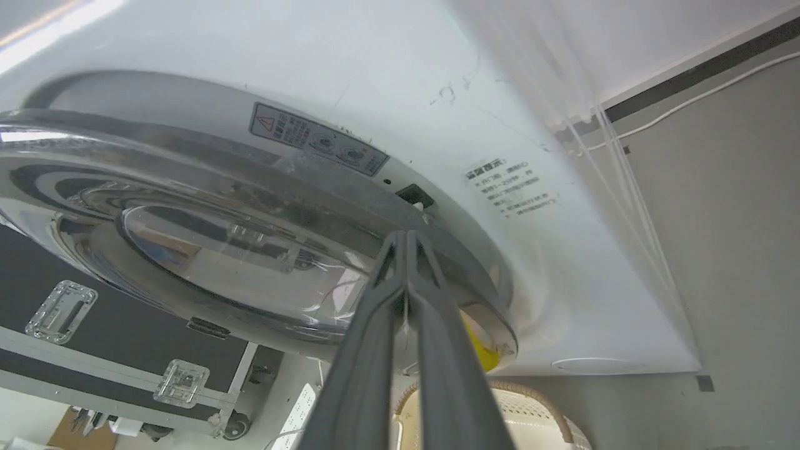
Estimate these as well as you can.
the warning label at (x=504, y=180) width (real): 0.027m
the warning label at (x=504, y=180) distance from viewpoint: 0.155m
